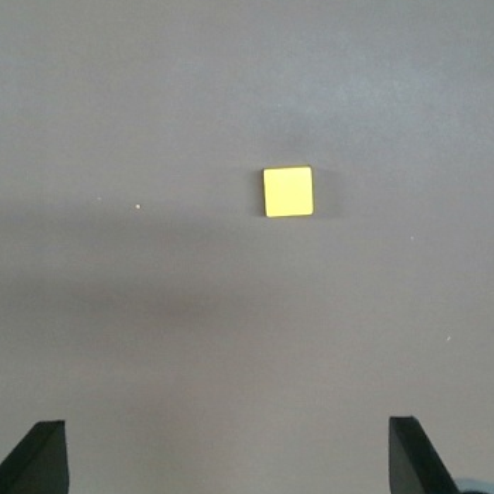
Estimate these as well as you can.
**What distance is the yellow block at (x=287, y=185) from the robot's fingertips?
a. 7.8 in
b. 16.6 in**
b

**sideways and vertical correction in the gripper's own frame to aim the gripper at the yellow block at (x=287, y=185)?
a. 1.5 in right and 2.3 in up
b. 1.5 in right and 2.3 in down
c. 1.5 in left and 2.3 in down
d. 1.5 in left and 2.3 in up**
a

